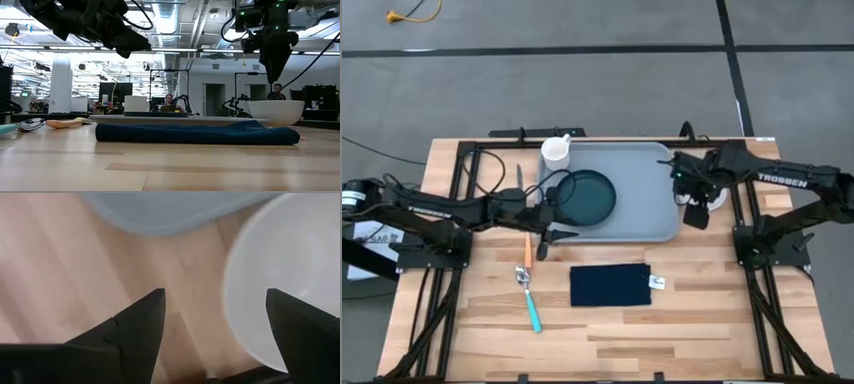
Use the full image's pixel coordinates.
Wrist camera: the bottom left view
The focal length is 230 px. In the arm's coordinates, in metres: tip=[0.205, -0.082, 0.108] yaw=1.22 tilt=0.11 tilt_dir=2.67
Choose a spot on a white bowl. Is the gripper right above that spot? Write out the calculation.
White bowl: pixel (323, 270)
Where the gripper would land: (204, 244)
Error right in the image ~ 0.121 m
Error up in the image ~ -0.026 m
Image right, in the arm's axes = (cos(yaw), sin(yaw)) = (cos(1.22), sin(1.22)) = (0.344, 0.939)
Image up, in the arm's axes = (-sin(yaw), cos(yaw)) = (-0.939, 0.344)
Move = error right * image right + error up * image up = 0.121 * (0.344, 0.939) + (-0.026) * (-0.939, 0.344) = (0.066, 0.105) m
New position = tip + move = (0.205, -0.082) + (0.066, 0.105) = (0.271, 0.023) m
Length of the move = sqrt(0.066**2 + 0.105**2) = 0.124 m
Lined up (within 0.02 m)? 0.124 >= 0.02, so no
